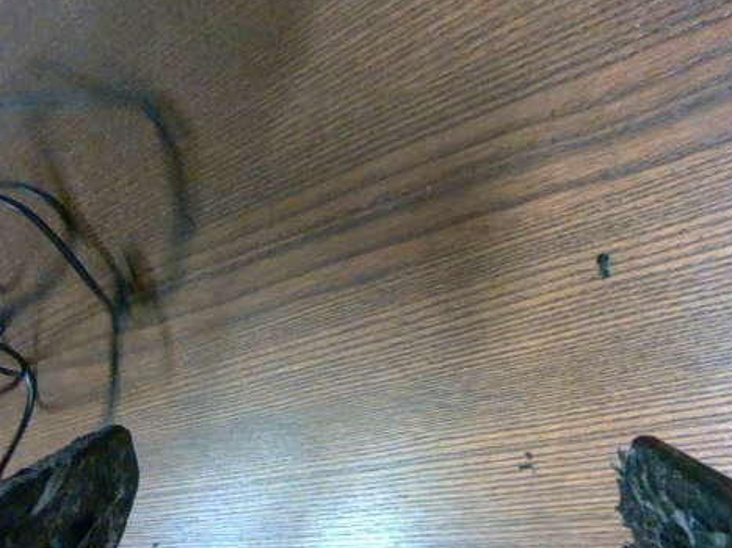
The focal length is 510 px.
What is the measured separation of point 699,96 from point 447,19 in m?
0.071

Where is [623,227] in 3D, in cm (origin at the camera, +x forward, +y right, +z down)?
(13.8, 7.1, -1.3)

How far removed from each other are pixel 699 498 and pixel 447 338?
0.327ft

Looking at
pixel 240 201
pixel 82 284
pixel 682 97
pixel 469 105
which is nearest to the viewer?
pixel 682 97

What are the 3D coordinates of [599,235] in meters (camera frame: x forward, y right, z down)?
(0.141, 0.066, -0.011)

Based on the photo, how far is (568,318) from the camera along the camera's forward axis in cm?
14.9

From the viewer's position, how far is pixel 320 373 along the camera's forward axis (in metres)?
0.194

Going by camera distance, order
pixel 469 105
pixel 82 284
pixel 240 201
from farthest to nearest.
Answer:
1. pixel 82 284
2. pixel 240 201
3. pixel 469 105

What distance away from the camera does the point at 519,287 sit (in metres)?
0.154

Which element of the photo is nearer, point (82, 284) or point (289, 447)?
point (289, 447)

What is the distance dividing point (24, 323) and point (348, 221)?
0.204 metres

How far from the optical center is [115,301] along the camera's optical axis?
0.237 metres

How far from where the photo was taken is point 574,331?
149 millimetres

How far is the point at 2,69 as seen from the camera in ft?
0.787

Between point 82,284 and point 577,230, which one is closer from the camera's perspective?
point 577,230

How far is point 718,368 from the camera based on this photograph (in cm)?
13.4

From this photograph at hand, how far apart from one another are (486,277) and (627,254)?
41mm

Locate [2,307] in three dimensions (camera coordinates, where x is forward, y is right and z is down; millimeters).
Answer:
(278, -195, 18)

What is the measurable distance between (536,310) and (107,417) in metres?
0.218

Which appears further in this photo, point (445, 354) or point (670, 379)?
point (445, 354)

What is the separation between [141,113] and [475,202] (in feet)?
0.464

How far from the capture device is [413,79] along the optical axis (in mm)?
156

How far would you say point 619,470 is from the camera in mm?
151
